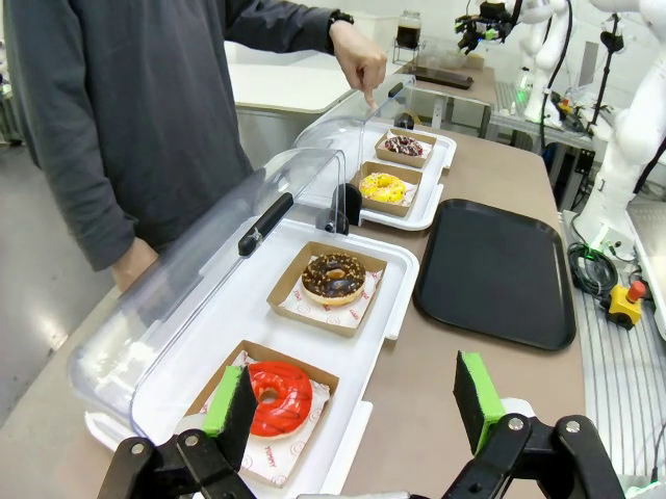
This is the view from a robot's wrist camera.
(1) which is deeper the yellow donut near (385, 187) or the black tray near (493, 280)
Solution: It's the yellow donut.
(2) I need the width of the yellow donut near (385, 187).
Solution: Somewhere near 9.1 cm.
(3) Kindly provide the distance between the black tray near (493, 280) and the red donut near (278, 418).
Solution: 41.2 cm or so.
